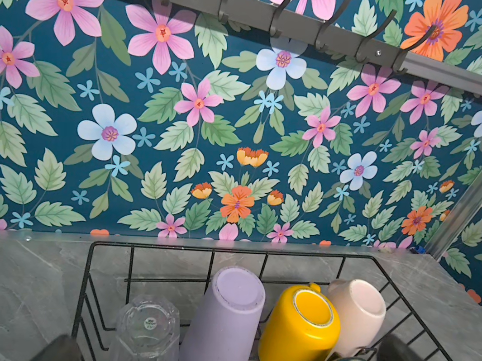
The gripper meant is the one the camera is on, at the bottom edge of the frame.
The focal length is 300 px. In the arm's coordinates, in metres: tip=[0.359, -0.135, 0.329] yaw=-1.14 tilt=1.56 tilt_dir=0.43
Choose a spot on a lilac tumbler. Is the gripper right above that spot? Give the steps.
Lilac tumbler: at (220, 335)
Spot straight below the gripper: below the image
Gap right in the image ≈ 0.048 m
Gap up in the image ≈ 0.154 m
Image right, in the arm's axes = (cos(yaw), sin(yaw)) = (cos(-1.14), sin(-1.14)) = (0.418, -0.909)
Image up, in the arm's axes = (-sin(yaw), cos(yaw)) = (0.909, 0.418)
Move = gap right * image right + gap up * image up = 0.048 * (0.418, -0.909) + 0.154 * (0.909, 0.418) = (0.160, 0.021) m
Goal = tip + move = (0.359, -0.135) + (0.160, 0.021) = (0.519, -0.114) m
Distance to move = sqrt(0.160^2 + 0.021^2) = 0.161 m
Lined up (within 0.02 m)? 0.161 >= 0.02, so no
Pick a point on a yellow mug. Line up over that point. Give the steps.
Yellow mug: at (302, 331)
Spot straight below the gripper: below the image
Gap right in the image ≈ 0.143 m
Gap up in the image ≈ 0.174 m
Image right, in the arm's axes = (cos(yaw), sin(yaw)) = (cos(-1.14), sin(-1.14)) = (0.418, -0.909)
Image up, in the arm's axes = (-sin(yaw), cos(yaw)) = (0.909, 0.418)
Move = gap right * image right + gap up * image up = 0.143 * (0.418, -0.909) + 0.174 * (0.909, 0.418) = (0.218, -0.057) m
Goal = tip + move = (0.359, -0.135) + (0.218, -0.057) = (0.577, -0.192) m
Distance to move = sqrt(0.218^2 + (-0.057)^2) = 0.225 m
Lined up already (within 0.02 m)? 0.225 >= 0.02, so no
